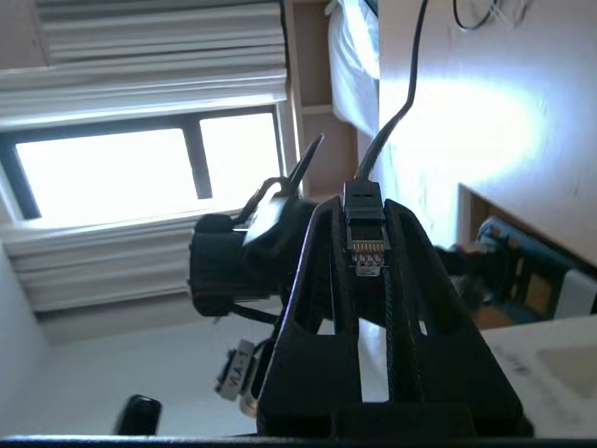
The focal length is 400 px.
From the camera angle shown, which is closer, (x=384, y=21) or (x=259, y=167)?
(x=384, y=21)

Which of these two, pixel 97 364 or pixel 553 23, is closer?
pixel 553 23

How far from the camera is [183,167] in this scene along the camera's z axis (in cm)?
271.9

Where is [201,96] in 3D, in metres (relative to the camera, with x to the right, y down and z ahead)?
(-0.582, -0.763, 2.457)

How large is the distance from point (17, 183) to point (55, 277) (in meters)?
0.62

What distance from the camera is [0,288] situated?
2.45 metres

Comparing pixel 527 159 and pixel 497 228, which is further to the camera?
pixel 497 228

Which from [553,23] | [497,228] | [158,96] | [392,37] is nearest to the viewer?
[553,23]

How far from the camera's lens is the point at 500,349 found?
343mm

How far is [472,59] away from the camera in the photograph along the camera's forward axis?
2.218ft

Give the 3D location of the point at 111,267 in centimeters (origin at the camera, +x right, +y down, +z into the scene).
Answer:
(-121.7, 28.1, 272.0)

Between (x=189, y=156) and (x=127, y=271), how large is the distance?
864mm

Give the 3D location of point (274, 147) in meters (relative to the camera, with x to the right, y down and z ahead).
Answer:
(-0.166, -0.520, 2.777)

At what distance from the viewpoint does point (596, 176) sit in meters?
0.45

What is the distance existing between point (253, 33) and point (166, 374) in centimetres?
210.2

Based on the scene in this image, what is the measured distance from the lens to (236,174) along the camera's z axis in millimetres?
2789

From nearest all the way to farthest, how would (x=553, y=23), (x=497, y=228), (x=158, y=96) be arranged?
(x=553, y=23)
(x=497, y=228)
(x=158, y=96)

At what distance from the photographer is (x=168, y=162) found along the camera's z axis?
269.6 centimetres

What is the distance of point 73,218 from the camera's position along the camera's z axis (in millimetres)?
2684

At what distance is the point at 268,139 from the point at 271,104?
0.780 ft

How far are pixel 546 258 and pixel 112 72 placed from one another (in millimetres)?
2423

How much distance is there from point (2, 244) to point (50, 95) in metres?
0.94

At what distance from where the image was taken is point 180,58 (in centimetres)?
236.1
